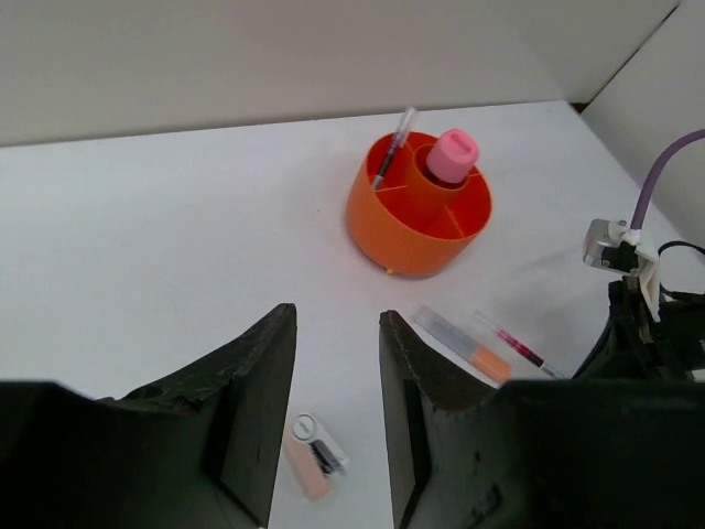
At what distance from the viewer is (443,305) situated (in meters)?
0.50

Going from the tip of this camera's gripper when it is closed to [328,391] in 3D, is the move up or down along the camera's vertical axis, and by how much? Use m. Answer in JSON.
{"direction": "down", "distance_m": 0.100}

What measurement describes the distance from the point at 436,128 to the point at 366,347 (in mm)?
393

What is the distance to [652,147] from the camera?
0.80 meters

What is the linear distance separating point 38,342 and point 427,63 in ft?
1.83

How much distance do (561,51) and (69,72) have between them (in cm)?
69.5

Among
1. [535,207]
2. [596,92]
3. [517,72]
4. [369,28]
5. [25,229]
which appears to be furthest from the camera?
[596,92]

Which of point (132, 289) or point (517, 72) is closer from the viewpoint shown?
point (132, 289)

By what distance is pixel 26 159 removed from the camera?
0.43 metres

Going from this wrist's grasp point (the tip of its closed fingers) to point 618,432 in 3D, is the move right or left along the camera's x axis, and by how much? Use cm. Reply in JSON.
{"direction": "right", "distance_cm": 2.6}

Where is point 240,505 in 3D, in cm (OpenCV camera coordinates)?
(-2.1, 4.5, 8.2)

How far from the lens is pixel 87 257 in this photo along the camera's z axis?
1.320 ft

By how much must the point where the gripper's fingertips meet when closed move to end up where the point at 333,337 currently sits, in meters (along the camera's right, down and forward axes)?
(-0.014, 0.053, 0.289)

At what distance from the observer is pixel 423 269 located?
478 mm

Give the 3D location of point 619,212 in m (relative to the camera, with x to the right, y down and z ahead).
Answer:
(0.443, -0.093, 0.711)

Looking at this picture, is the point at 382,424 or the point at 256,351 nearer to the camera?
the point at 256,351

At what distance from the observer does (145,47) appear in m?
0.41

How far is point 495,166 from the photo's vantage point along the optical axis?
669 mm

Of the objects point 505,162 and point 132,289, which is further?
point 505,162

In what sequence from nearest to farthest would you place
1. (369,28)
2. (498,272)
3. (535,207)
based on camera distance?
(369,28) < (498,272) < (535,207)

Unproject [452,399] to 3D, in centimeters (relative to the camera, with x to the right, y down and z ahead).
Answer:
(1.7, 2.2, 7.2)

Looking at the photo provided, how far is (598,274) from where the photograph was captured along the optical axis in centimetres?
61.5

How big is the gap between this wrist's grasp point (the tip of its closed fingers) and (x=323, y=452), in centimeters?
25.2

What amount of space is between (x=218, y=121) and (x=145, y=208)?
15.4 cm

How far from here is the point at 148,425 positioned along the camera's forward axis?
4.6 cm

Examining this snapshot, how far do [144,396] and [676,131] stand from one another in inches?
37.51

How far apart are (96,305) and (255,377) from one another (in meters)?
0.36
